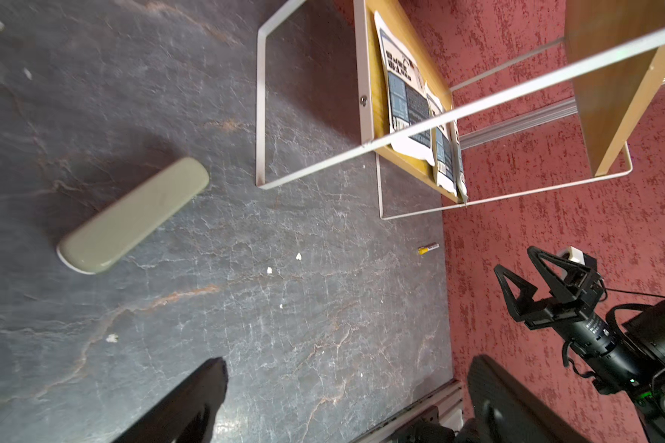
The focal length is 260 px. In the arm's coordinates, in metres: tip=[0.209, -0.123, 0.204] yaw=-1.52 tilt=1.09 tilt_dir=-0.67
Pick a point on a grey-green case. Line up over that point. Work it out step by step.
Grey-green case: at (132, 216)
Where the gripper would land: (161, 328)
Offset right in the image ≈ -0.042 m
Offset up in the image ≈ 0.075 m
Image right, in the arm's axes = (cos(yaw), sin(yaw)) = (cos(-1.52), sin(-1.52)) = (0.051, -0.999)
Image up, in the arm's axes = (-sin(yaw), cos(yaw)) = (0.999, 0.051)
Move = offset right × image right + offset up × image up = -0.042 × (0.051, -0.999) + 0.075 × (0.999, 0.051) = (0.073, 0.046) m
New position = tip + move = (0.209, -0.123) + (0.073, 0.046) = (0.282, -0.077) m
Distance to move = √(0.073² + 0.046²) = 0.086 m
Lined up already (within 0.02 m)? 0.086 ≥ 0.02, so no
